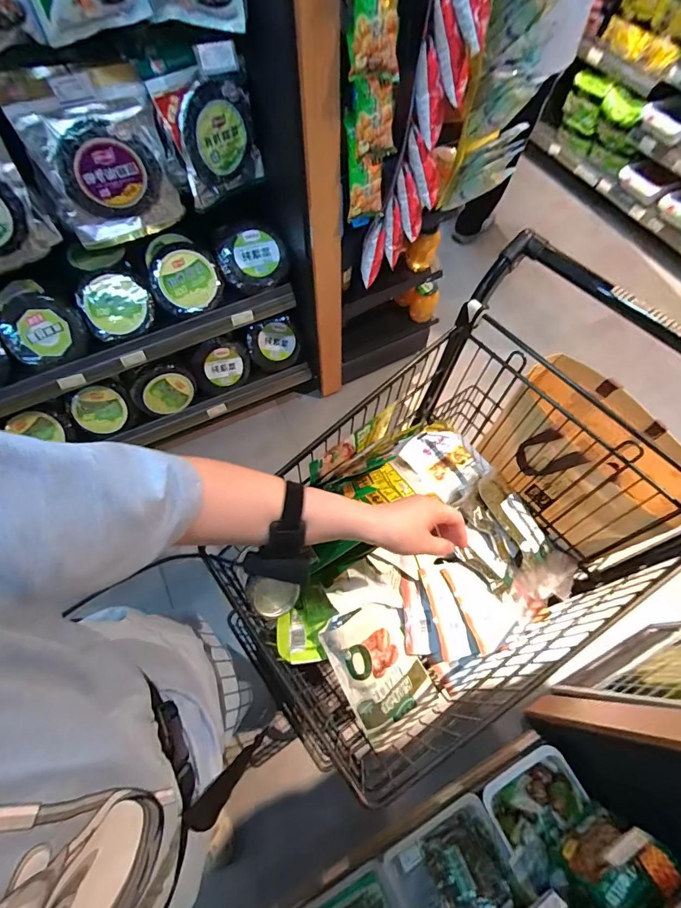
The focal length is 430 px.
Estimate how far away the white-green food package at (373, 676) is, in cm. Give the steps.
Endpoints: (352, 612), (413, 736)
True span: about 19.2 cm
Apparent span = sqrt((413 - 352)^2 + (736 - 612)^2) = 138 px
Depth = focal length * true span / apparent span = 430 * 19.2 / 138 = 59.8 cm
